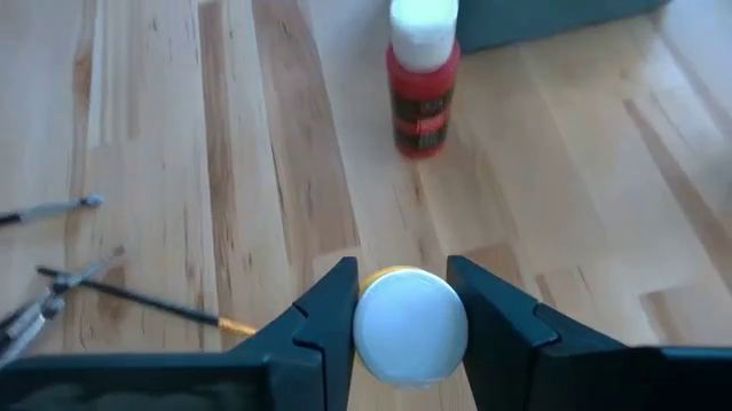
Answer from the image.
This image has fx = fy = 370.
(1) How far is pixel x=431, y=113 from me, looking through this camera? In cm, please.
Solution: 18.7 cm
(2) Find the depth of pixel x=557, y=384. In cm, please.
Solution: 5.3 cm
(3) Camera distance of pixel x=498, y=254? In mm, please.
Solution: 205 mm
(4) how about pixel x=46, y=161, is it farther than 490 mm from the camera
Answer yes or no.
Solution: no
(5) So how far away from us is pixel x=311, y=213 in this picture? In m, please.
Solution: 0.228 m
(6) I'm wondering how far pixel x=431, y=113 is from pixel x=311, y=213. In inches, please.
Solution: 3.7 in
